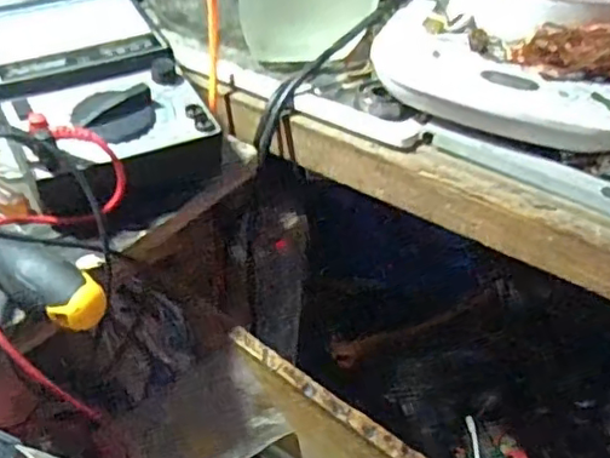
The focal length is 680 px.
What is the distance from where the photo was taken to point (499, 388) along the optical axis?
720mm

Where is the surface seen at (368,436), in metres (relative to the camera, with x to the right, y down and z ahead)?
(0.036, 0.120, 0.388)

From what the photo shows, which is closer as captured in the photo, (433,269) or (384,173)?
(384,173)

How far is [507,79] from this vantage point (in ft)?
1.380

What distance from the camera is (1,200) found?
36.5 cm

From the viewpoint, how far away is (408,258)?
0.758 m

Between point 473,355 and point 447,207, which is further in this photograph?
point 473,355

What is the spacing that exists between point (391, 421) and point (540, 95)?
450mm

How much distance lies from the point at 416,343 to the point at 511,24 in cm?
39.7

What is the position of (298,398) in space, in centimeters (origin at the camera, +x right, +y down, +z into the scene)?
(-0.4, 10.3, 41.0)

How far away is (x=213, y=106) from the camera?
475 mm

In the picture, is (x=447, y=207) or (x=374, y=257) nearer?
(x=447, y=207)

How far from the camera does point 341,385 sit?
770 mm

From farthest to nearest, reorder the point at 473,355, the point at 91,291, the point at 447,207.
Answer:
the point at 473,355, the point at 447,207, the point at 91,291

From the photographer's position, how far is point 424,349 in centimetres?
75.3

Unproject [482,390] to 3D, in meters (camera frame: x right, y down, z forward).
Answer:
(0.185, 0.172, 0.728)

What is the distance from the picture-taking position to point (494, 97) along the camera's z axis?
1.355ft

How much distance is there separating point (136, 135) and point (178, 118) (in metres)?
0.027

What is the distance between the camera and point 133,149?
0.364 m

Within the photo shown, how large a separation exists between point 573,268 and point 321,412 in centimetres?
16.2

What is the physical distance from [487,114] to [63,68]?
245 millimetres

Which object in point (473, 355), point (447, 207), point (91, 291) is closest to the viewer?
point (91, 291)

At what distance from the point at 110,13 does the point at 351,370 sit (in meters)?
0.476
